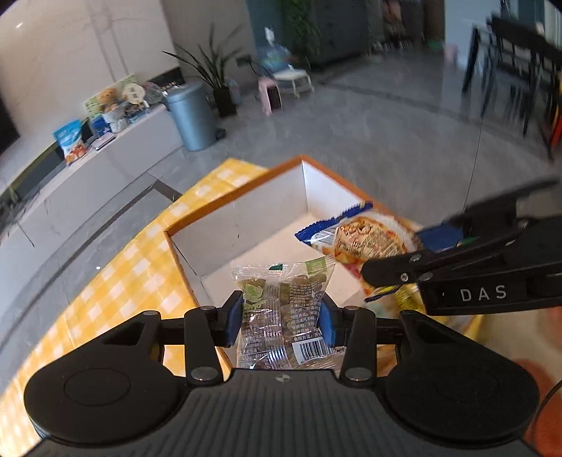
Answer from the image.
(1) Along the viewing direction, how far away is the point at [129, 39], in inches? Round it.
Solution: 44 inches
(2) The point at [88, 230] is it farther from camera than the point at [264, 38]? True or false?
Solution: false
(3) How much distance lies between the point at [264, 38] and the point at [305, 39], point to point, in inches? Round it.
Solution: 16 inches
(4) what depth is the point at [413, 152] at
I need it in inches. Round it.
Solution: 47 inches
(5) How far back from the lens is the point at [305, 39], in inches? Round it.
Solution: 78 inches
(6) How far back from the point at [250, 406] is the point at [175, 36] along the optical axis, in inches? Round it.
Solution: 51 inches
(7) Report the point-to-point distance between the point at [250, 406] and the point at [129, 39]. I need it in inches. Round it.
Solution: 76 inches
